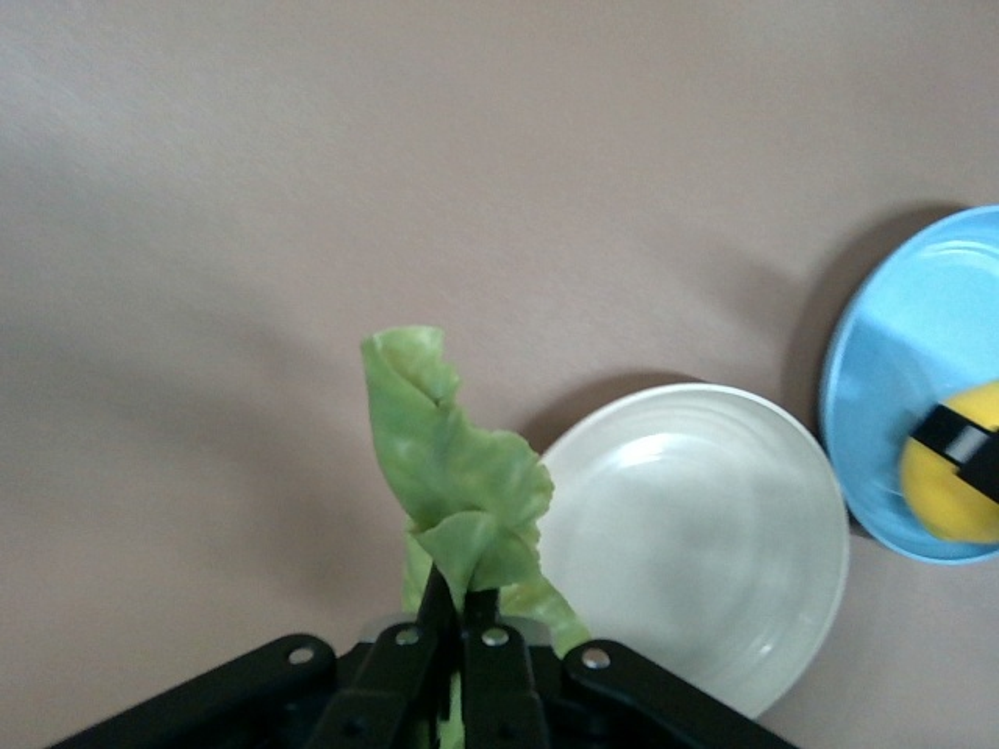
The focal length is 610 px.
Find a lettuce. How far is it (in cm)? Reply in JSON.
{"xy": [455, 486], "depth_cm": 12.8}
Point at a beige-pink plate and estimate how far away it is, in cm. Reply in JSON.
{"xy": [703, 546], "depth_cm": 31.5}
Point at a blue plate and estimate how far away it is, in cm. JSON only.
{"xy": [898, 376], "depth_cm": 32.7}
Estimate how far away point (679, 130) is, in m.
0.288
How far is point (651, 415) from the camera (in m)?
0.289
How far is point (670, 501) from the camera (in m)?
0.308
